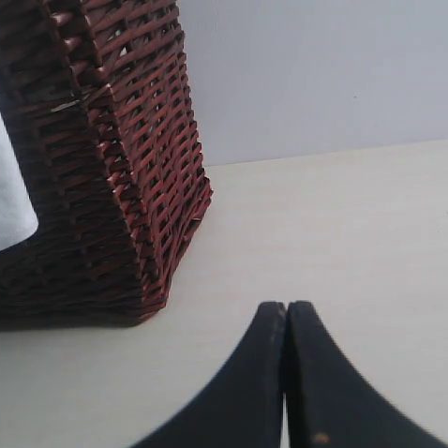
(1) Checking alignment with the cloth located at <11, 222>: does the arm go left or right?
a: left b: right
Solution: a
(2) Along the approach axis only, how far from the fingertips to the cloth located at <11, 222>?
a: 0.318 m b: 0.218 m c: 0.150 m
Solution: c
